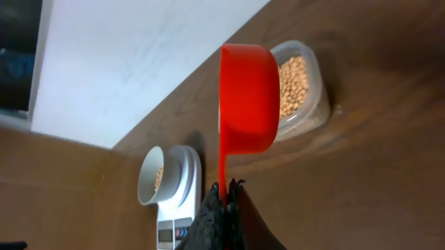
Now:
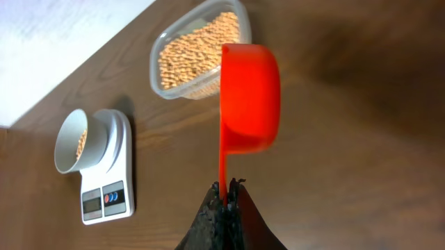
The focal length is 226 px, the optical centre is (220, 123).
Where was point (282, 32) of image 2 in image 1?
[364, 73]
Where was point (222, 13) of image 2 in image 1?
[291, 58]
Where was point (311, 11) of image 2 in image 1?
[404, 46]
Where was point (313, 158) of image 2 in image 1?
[414, 239]
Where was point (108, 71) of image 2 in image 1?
[185, 107]
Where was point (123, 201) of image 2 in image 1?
hidden
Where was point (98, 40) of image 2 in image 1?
[177, 79]
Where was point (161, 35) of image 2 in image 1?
hidden
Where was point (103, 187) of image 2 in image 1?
[175, 221]
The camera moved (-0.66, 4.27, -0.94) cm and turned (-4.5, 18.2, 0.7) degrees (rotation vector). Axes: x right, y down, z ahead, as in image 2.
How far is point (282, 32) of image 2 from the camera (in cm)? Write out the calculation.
In image 1: (364, 73)
Lens distortion: small
Without the rotation = (364, 73) rotated by (4.5, -18.2, -0.7) degrees = (279, 61)
Disparity in y = 61 - 32 = 29 px
Pixels from centre = 61 - 123 = -62 px
Depth = (focal length * move down - pixels from centre * move ahead) / disparity = (226 * 4.27 - (-62) * (-0.94)) / 29 = (965.02 - 58.28) / 29 = 906.74 / 29 = 31.3 cm
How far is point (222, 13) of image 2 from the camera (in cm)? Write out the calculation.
In image 1: (291, 58)
Lens distortion: small
Without the rotation = (291, 58) rotated by (4.5, -18.2, -0.7) degrees = (217, 41)
Disparity in y = 41 - 13 = 28 px
Pixels from centre = 41 - 123 = -82 px
Depth = (focal length * move down - pixels from centre * move ahead) / disparity = (226 * 4.27 - (-82) * (-0.94)) / 28 = (965.02 - 77.08) / 28 = 887.94 / 28 = 31.7 cm
